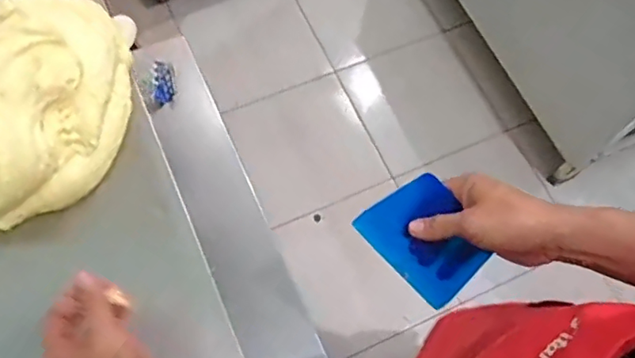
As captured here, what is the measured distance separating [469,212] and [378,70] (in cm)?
132.7

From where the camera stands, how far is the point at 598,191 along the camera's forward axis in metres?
1.549

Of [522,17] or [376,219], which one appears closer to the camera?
[376,219]

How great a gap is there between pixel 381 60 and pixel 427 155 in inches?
13.94

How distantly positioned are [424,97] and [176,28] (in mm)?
834

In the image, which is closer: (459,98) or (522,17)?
(522,17)

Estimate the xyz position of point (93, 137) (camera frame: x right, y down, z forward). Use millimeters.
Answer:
(-265, -49, 645)

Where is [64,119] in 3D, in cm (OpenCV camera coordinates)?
(-29.5, -6.9, 63.4)

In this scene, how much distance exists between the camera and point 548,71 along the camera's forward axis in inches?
56.83

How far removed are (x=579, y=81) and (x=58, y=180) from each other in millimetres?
1265

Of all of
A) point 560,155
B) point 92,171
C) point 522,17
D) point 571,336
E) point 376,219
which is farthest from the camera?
point 560,155

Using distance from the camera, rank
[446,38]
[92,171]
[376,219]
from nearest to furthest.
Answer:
[376,219]
[92,171]
[446,38]

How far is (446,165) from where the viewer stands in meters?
1.694

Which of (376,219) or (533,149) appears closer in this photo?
(376,219)

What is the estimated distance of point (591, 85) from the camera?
1.380 metres

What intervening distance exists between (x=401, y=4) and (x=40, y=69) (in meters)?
1.434

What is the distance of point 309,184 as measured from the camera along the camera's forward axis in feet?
5.034

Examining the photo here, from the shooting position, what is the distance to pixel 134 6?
1.746m

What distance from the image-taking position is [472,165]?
66.15 inches

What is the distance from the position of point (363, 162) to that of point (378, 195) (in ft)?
0.345

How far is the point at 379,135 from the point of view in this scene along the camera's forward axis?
66.89 inches

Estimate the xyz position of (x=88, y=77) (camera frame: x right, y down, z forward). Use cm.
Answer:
(-27.6, -12.2, 65.5)

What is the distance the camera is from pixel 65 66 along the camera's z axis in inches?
25.10
